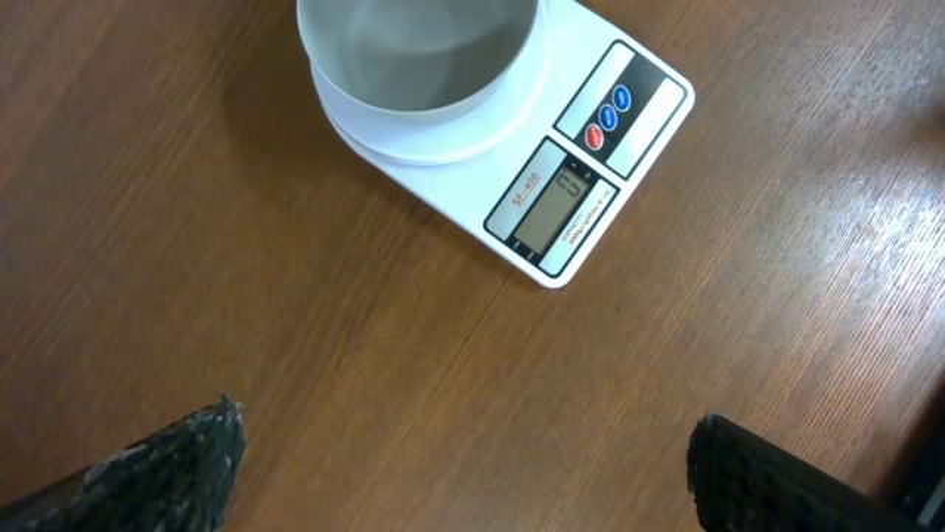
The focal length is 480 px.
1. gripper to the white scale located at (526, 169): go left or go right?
Right.
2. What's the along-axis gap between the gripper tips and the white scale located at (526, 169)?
8.4 in.
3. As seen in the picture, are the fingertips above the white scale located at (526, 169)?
No.
